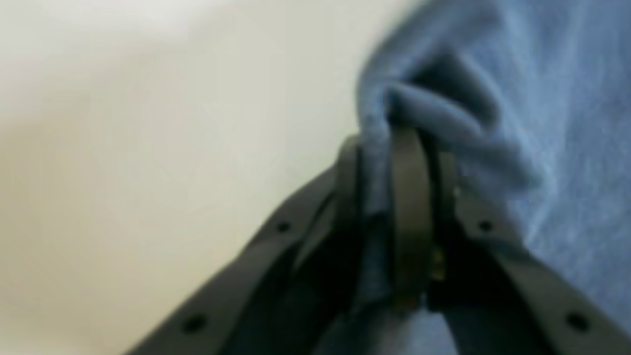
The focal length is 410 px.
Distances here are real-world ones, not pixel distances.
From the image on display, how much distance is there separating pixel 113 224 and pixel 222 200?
42 mm

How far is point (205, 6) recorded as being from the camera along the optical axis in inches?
6.69

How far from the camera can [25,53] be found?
0.567ft

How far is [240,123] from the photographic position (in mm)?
174

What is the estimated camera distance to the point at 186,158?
176mm

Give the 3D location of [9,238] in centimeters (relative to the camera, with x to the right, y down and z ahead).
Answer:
(-11.5, 2.3, 18.0)

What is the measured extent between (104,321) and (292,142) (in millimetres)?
104

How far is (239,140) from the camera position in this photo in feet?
0.573

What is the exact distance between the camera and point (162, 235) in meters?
0.178

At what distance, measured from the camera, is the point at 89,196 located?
0.178m

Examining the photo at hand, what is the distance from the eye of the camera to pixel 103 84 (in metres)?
0.174

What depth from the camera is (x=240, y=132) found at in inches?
6.87

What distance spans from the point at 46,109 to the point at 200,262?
0.080 metres

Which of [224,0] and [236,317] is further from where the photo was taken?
[224,0]

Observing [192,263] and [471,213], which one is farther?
[192,263]

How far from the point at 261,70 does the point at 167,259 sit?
0.085 metres

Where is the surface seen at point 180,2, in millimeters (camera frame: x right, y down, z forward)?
(-50, -66, 170)

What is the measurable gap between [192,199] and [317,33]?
0.084m

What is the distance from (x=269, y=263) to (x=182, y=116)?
0.111m

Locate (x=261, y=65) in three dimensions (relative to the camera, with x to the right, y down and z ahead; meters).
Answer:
(-0.020, -0.045, 0.172)

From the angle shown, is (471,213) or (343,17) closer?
(471,213)
